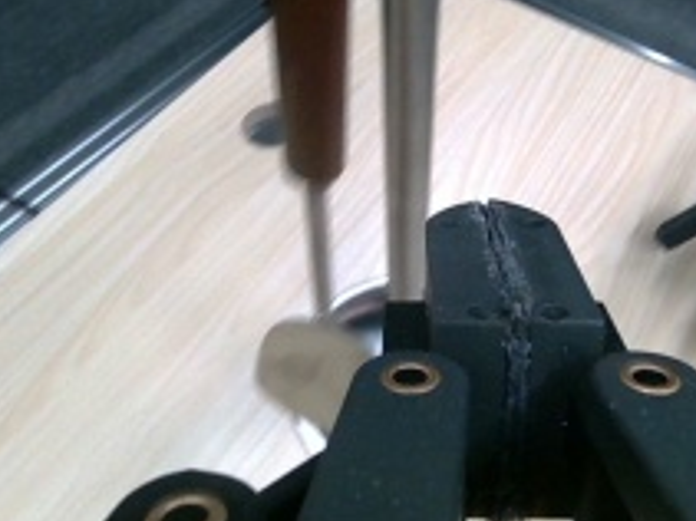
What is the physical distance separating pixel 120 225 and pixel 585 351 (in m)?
0.502

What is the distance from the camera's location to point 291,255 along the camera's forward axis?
0.523m

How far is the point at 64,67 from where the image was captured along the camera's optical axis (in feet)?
5.215

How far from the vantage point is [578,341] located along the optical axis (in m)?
0.081

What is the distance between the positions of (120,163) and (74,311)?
0.129m

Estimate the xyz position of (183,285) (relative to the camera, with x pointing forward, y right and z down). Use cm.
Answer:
(51.4, -11.3, 1.6)

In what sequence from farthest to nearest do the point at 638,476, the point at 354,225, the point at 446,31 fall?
the point at 446,31, the point at 354,225, the point at 638,476

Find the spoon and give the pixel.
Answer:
(311, 34)

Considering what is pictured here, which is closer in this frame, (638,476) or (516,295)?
(638,476)

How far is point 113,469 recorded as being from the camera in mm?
450

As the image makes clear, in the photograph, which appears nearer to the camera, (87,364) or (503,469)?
(503,469)

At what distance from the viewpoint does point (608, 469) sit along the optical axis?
0.222 ft

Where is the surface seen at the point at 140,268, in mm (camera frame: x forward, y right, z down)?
(523, -144, 5)

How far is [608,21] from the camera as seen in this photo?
153.0 centimetres

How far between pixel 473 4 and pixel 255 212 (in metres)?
0.295

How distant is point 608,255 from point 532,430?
455 millimetres

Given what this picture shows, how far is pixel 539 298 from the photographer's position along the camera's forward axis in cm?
8.6

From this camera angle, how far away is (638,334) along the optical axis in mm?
472
